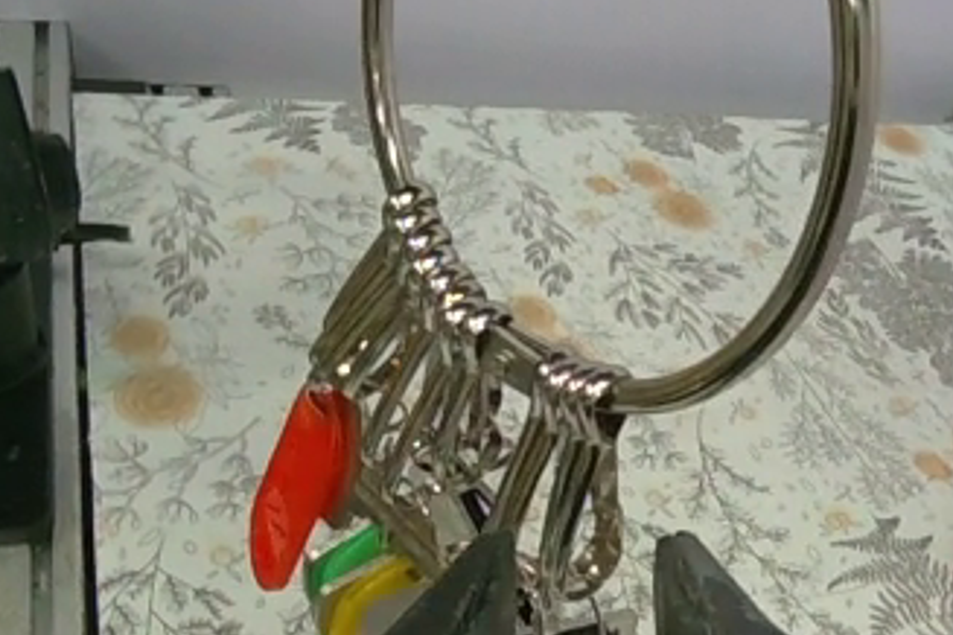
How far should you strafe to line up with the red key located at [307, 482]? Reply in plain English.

The left/right gap between the gripper fingers and the red key located at [307, 482] measures 5.2 cm left.

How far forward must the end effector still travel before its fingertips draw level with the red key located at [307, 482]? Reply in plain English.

The axial distance from the jaws to the red key located at [307, 482] is 4.3 cm.

